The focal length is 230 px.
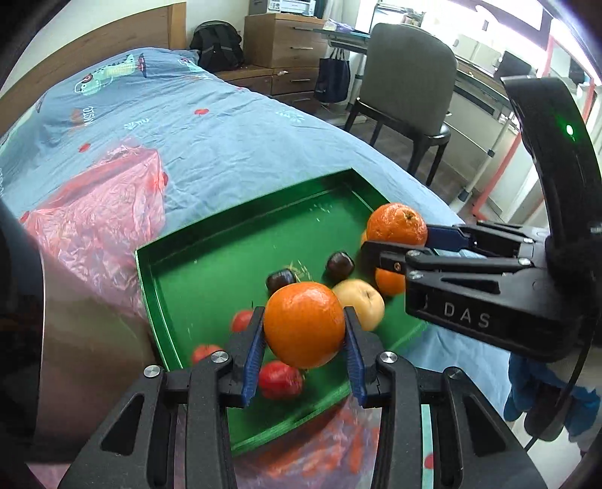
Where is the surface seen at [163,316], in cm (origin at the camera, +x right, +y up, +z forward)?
(-14.1, -6.4, 19.7)

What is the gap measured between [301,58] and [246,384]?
5.824ft

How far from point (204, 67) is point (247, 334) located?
1.560 m

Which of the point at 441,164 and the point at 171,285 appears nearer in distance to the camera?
the point at 171,285

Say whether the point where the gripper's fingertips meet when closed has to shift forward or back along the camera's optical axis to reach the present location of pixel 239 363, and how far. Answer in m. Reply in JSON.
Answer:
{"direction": "back", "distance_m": 0.054}

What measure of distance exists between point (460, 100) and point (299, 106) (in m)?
1.154

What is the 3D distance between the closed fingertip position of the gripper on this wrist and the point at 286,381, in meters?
0.068

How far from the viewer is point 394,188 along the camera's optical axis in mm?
330

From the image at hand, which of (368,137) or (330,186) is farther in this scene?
(368,137)

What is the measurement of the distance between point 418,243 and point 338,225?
148mm

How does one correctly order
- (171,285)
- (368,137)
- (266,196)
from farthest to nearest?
(368,137)
(266,196)
(171,285)

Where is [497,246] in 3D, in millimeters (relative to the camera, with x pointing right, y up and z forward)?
(133, 5, 116)

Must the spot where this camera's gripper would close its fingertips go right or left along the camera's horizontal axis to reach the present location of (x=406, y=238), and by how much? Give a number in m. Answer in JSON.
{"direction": "right", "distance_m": 0.068}

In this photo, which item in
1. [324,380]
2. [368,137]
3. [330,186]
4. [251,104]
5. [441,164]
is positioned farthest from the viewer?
[368,137]

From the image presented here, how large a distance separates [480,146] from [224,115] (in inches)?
54.59

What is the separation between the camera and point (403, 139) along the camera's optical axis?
162.4cm

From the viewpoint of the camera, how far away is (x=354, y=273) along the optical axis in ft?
0.815

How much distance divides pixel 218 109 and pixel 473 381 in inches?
28.69

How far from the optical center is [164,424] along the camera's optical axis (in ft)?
0.160

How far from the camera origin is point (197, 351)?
0.164 meters

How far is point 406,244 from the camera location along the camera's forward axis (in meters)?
0.129

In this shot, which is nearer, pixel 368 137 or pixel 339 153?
pixel 339 153

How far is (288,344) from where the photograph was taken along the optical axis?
0.304 ft

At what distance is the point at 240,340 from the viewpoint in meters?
0.090

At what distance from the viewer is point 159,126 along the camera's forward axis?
421 millimetres

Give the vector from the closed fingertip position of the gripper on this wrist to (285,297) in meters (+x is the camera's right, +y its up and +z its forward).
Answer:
(-0.007, 0.016, -0.031)

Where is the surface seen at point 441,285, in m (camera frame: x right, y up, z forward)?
(0.055, -0.013, 0.079)
